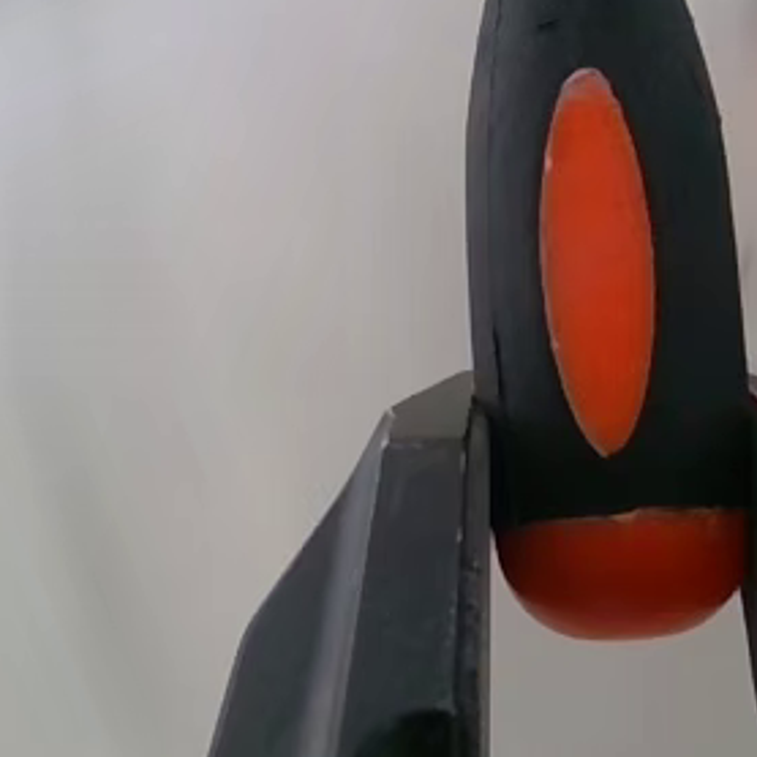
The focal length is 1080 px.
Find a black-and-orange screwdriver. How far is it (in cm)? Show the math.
Location: (603, 189)
Edges: (470, 179), (722, 156)
Size in the image = sqrt((722 - 470)**2 + (179 - 156)**2) = 253 px
Actual size ~ 2.0 cm
Depth = focal length * actual size / size in the image = 1080 * 2.0 / 253 = 8.5 cm
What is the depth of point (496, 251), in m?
0.086
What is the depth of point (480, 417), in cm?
8.6
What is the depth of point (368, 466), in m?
0.078
